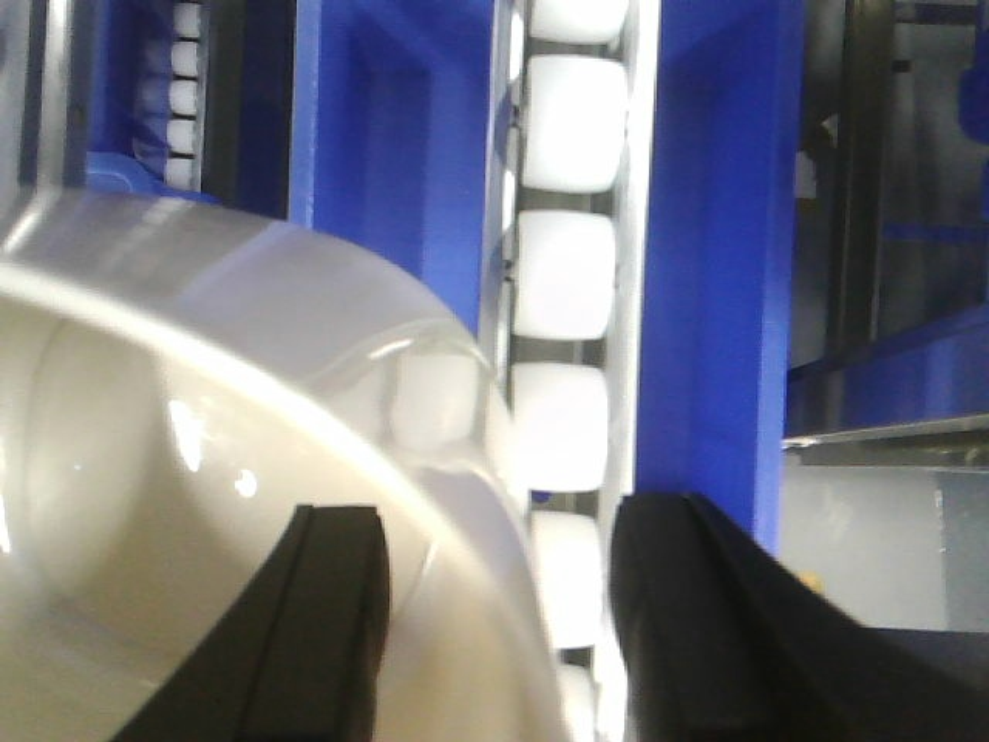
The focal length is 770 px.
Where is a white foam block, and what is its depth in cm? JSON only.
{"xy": [564, 286], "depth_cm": 18.8}
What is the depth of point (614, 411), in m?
0.19
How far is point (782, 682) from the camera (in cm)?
7.5
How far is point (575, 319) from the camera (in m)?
0.19
